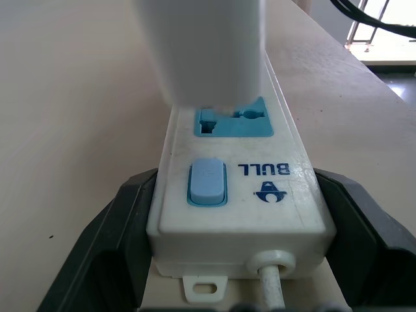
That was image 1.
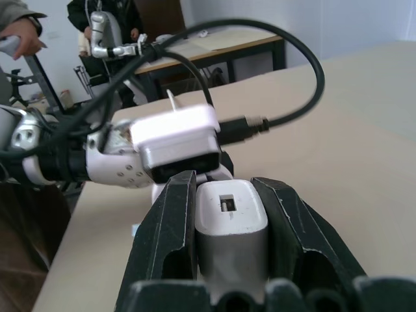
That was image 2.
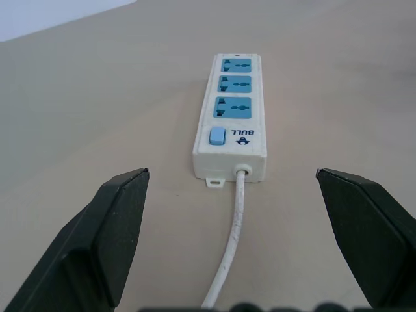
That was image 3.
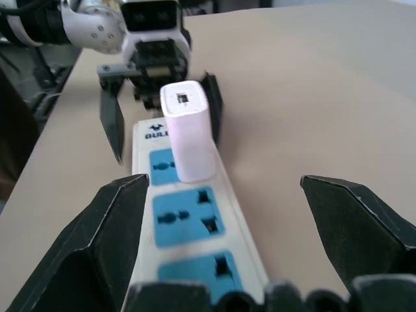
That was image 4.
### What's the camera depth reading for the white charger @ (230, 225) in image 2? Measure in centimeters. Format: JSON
{"estimate_cm": 7.5}

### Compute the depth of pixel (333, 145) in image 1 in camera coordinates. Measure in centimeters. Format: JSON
{"estimate_cm": 14.7}

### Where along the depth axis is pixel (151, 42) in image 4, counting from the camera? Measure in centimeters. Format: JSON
{"estimate_cm": 22.0}

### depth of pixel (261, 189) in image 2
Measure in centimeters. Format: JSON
{"estimate_cm": 8.7}

